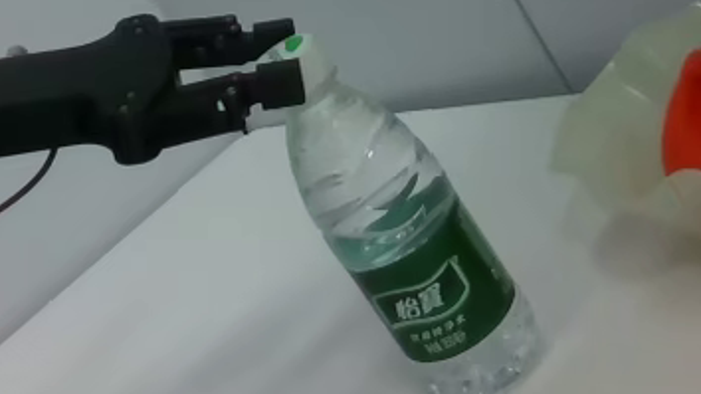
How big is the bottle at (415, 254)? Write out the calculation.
Real size: about 18.2 cm
Edge pixels: (282, 43), (499, 386)
Size in pixels = sqrt((499 - 282)^2 + (386 - 43)^2) = 406 px
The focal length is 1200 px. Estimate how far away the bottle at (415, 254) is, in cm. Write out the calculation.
Depth = focal length * real size / size in pixels = 1200 * 18.2 / 406 = 53.8 cm
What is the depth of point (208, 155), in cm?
110.8
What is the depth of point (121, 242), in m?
1.037
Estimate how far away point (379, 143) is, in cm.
51.6
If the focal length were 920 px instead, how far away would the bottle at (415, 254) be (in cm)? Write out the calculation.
Depth = focal length * real size / size in pixels = 920 * 18.2 / 406 = 41.2 cm
